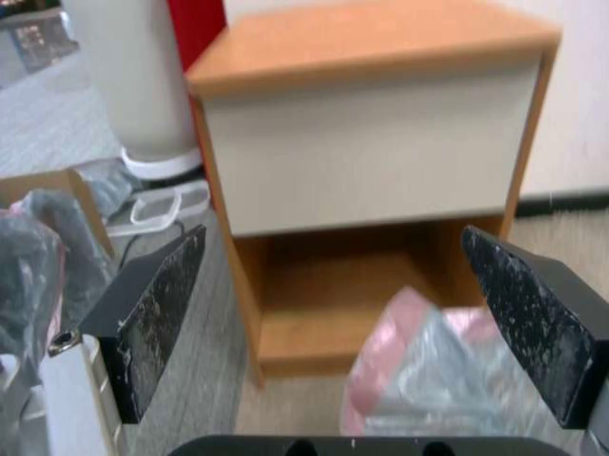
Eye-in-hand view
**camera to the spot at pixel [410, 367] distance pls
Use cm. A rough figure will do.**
23 centimeters

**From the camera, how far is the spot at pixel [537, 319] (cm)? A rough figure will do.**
8 centimeters

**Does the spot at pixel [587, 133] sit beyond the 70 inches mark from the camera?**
nope

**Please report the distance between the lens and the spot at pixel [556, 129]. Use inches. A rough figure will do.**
28 inches

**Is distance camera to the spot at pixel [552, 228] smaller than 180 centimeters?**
yep

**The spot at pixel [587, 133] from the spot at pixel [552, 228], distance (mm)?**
186 millimeters

